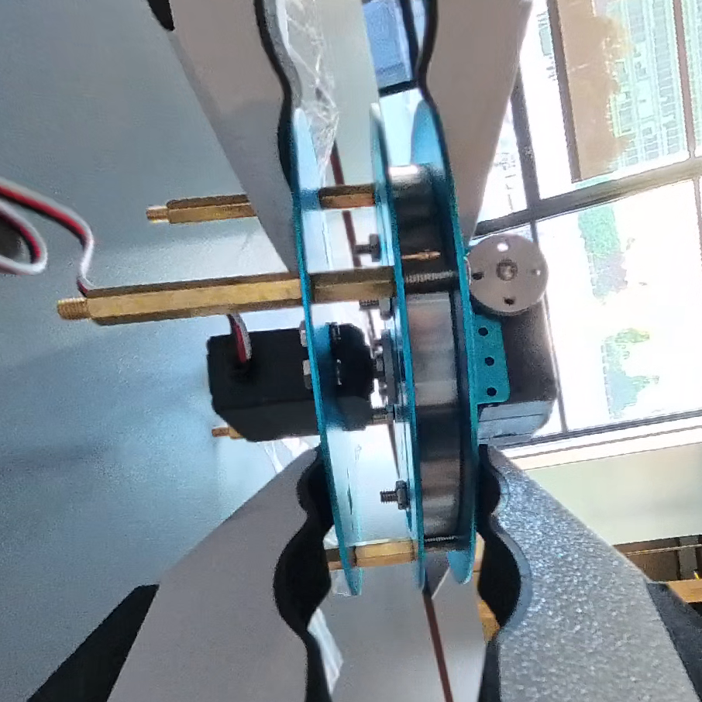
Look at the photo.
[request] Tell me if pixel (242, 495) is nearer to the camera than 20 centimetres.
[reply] no
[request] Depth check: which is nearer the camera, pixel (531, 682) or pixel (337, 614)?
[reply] pixel (531, 682)
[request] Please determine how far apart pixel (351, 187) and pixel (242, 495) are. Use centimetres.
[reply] 12.9 centimetres
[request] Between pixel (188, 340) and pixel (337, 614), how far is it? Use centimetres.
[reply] 15.5 centimetres
